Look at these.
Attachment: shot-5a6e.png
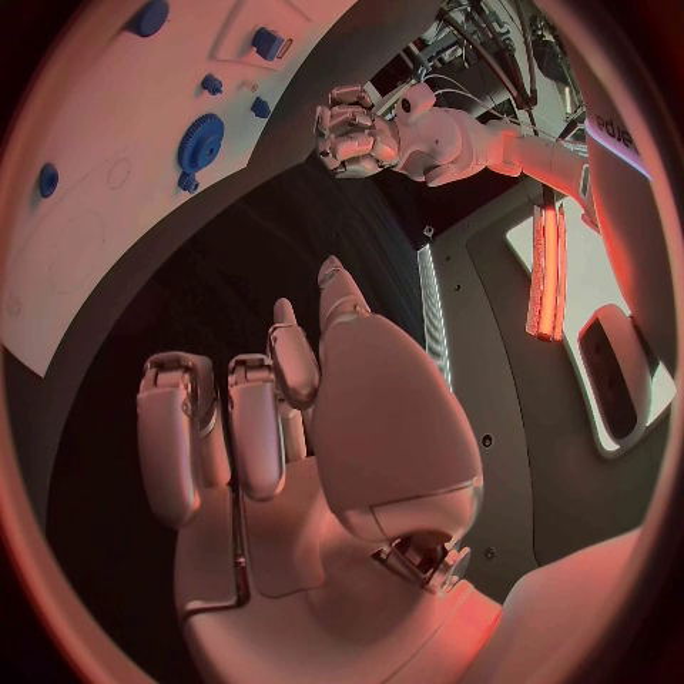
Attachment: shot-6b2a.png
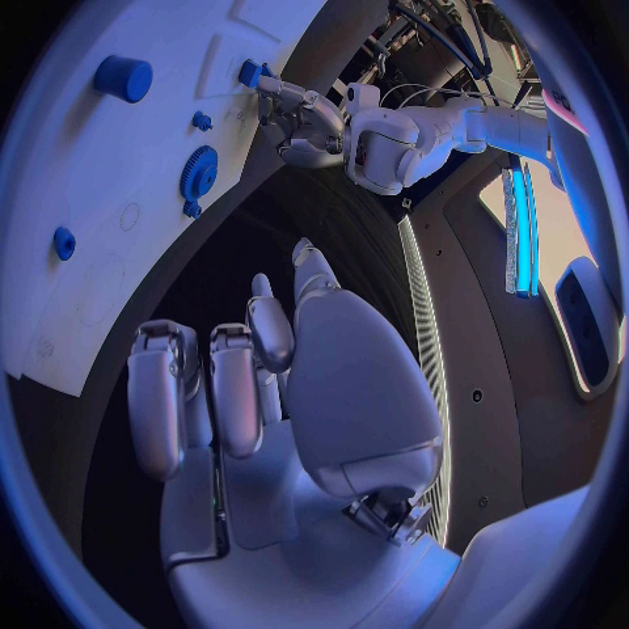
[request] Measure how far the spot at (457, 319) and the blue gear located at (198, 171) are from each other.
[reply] 1.88 meters
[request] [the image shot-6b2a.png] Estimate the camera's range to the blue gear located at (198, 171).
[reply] 0.16 meters
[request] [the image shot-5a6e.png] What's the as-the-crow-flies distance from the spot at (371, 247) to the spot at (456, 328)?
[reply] 1.06 meters
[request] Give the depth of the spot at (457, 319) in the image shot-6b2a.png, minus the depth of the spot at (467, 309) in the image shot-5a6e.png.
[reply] -0.42 meters
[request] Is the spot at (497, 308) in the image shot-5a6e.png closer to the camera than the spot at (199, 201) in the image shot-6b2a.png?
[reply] no
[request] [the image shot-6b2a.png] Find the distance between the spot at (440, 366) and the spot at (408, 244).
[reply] 1.63 meters
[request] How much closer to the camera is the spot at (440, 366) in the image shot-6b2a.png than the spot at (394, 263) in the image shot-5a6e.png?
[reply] 0.64 meters
